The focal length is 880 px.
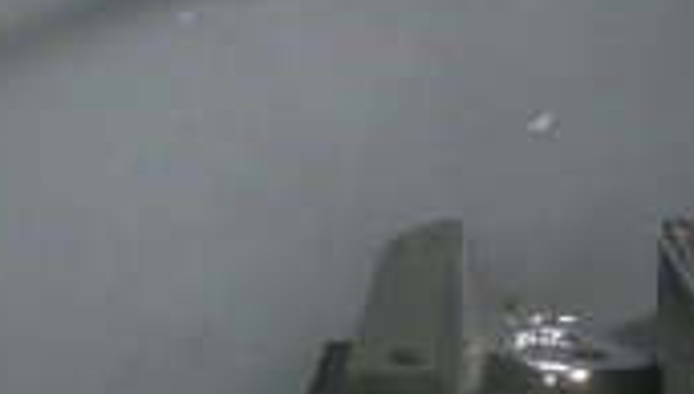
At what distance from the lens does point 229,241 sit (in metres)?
0.16

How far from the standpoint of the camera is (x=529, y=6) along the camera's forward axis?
6.28 inches

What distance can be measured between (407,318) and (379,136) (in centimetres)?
7.6

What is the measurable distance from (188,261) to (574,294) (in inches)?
2.69

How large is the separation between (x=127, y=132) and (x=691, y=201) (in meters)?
0.10

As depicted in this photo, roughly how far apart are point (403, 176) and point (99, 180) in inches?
2.03

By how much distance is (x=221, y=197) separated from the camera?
0.515ft

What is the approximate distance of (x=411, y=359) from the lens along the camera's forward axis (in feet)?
0.26

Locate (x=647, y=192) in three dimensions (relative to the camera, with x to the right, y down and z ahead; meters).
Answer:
(0.056, -0.001, 0.158)

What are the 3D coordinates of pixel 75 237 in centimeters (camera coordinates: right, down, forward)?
(-4.5, 0.7, 15.7)

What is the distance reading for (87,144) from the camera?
0.516ft

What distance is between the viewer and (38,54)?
0.16 m

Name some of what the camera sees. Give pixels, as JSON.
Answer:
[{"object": "small shiny silver ring", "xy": [553, 363]}]

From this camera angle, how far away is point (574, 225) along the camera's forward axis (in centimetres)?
15.8

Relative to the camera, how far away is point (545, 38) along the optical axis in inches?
6.27
